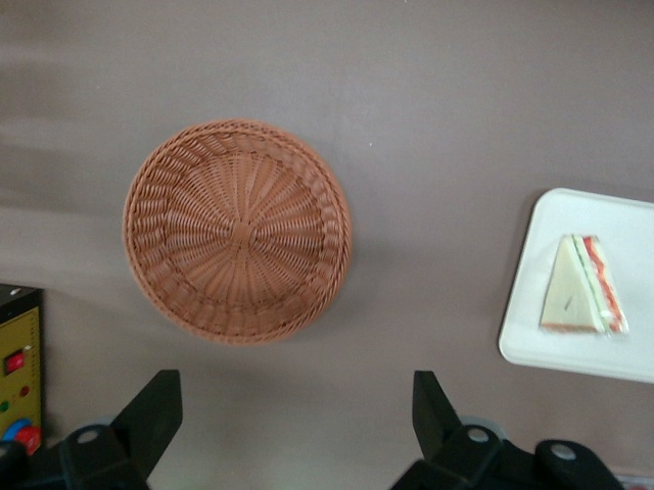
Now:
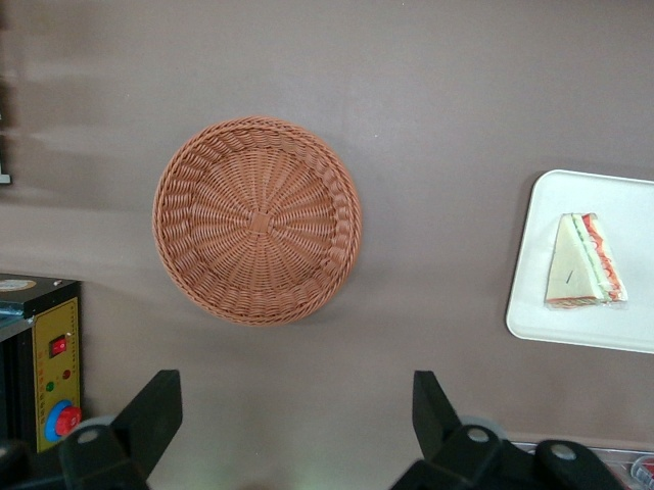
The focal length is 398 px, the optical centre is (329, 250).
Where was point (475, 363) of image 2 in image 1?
[464, 386]
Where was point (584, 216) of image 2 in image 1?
[585, 239]
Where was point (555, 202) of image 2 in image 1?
[556, 223]
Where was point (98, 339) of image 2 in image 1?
[62, 351]
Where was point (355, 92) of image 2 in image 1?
[349, 95]
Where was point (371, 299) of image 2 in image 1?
[358, 317]
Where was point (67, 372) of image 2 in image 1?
[26, 388]
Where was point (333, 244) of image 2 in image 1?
[320, 259]
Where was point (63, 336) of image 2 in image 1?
[21, 350]
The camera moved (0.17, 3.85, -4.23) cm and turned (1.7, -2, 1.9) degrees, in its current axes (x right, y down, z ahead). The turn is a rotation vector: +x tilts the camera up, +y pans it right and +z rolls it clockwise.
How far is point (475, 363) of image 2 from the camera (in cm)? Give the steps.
In image 1: (464, 386)
Lens distortion: small
With the camera's turn undone = (464, 386) rotated by (-1.7, 2, -1.9) degrees = (486, 396)
Shift in y = 396 - 363 = 33 px
Pixels from centre = 396 - 250 = 146 px
Depth = (focal length × move down - pixels from centre × move ahead) / shift = (398 × 3.85 - 146 × (-4.23)) / 33 = (1532.3 - (-617.58)) / 33 = 2149.88 / 33 = 65.1 cm
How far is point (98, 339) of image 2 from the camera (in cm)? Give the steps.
In image 1: (62, 351)
Lens distortion: small
With the camera's turn undone = (62, 351) rotated by (-1.7, 2, -1.9) degrees = (83, 370)
Shift in y = 370 - 339 = 31 px
Pixels from centre = 370 - 250 = 120 px
Depth = (focal length × move down - pixels from centre × move ahead) / shift = (398 × 3.85 - 120 × (-4.23)) / 31 = (1532.3 - (-507.6)) / 31 = 2039.9 / 31 = 65.8 cm
